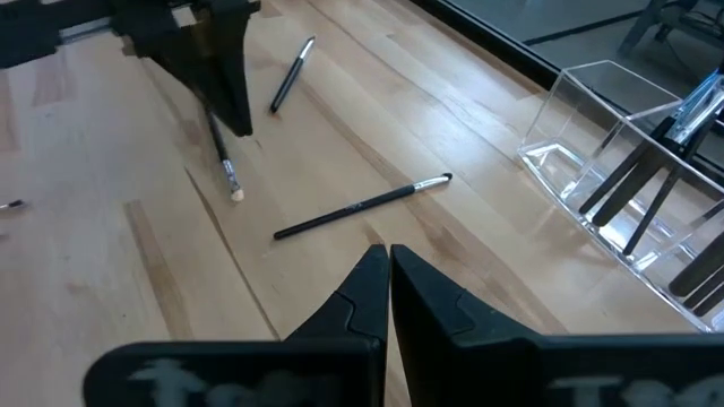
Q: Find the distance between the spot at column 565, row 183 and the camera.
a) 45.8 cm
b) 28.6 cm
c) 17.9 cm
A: b)
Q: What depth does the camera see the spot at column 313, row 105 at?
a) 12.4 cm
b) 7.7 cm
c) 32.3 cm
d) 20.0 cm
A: c)
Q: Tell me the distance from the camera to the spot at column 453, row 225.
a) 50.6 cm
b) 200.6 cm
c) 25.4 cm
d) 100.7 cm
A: c)
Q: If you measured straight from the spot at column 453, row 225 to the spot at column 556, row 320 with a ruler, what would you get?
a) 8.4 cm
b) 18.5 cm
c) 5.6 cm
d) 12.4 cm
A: a)
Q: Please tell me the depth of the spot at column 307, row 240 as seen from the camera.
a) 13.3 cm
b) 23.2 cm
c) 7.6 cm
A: b)
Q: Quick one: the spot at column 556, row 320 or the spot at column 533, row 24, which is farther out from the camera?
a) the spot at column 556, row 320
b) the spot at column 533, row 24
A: b)
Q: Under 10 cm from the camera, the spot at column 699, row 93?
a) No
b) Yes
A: a)
